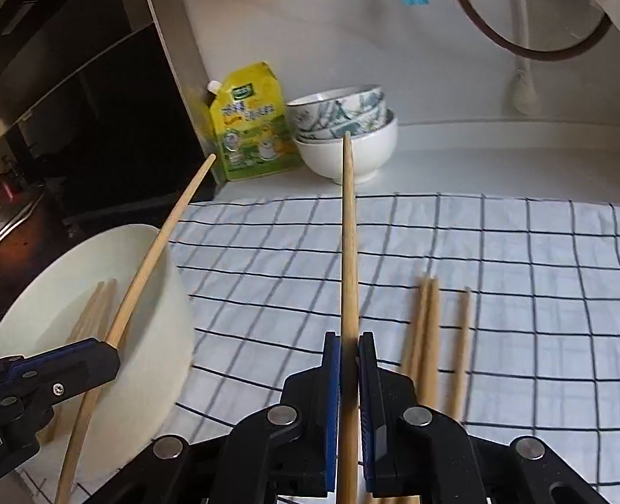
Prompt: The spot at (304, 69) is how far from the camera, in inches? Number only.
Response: 18.9

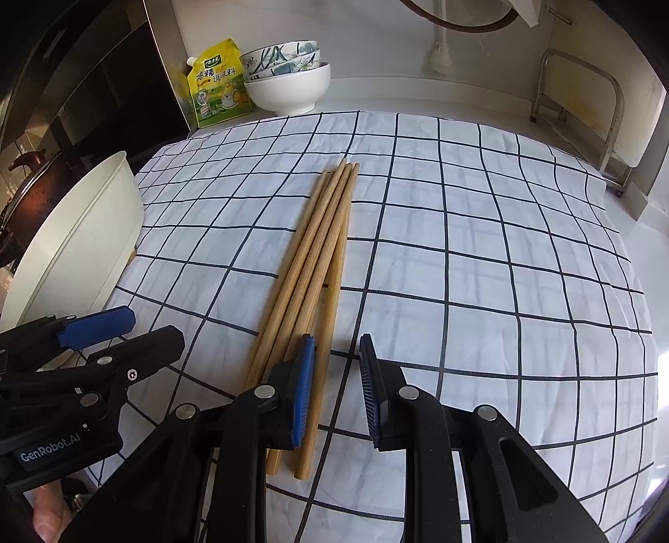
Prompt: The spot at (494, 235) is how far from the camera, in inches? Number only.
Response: 6.2

